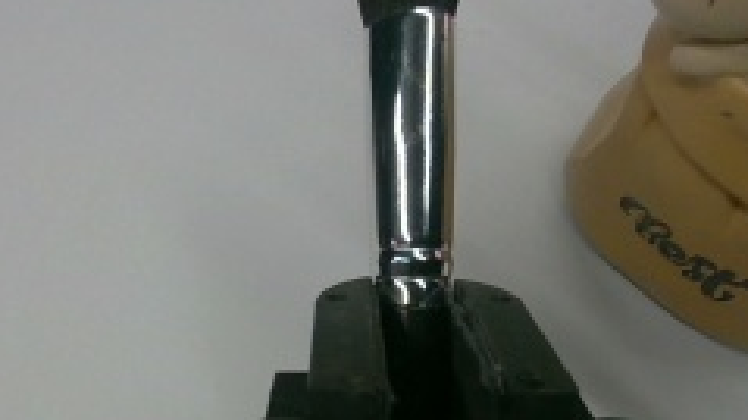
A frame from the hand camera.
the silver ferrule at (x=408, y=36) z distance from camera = 3.4 inches
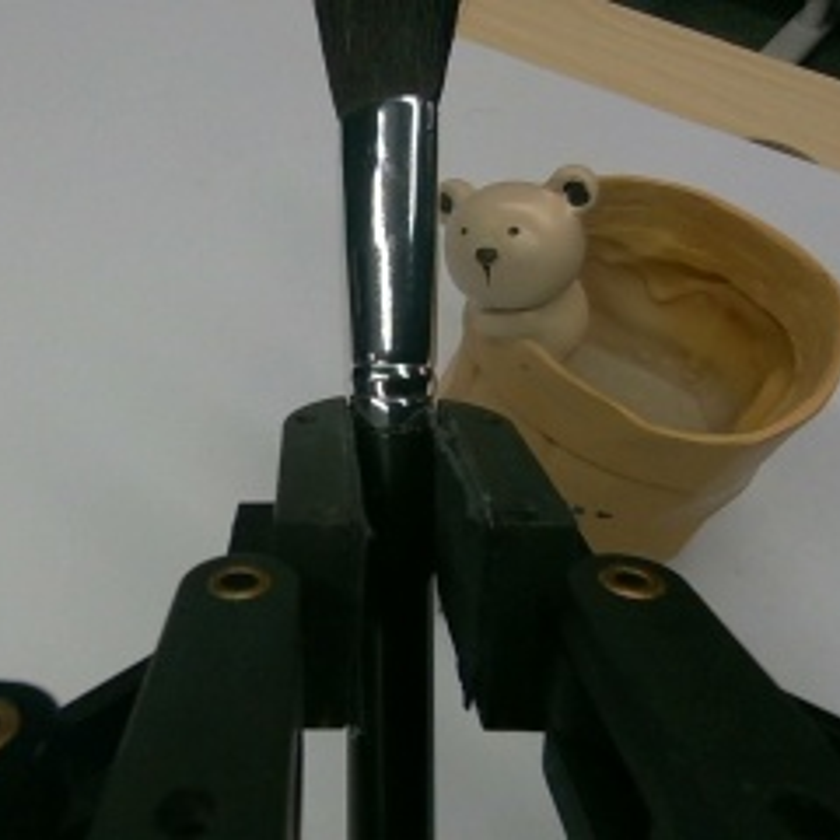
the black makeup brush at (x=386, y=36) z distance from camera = 3.4 inches
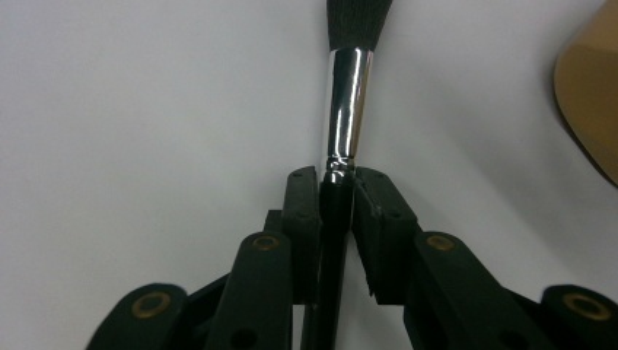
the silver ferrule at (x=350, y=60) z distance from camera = 3.5 inches
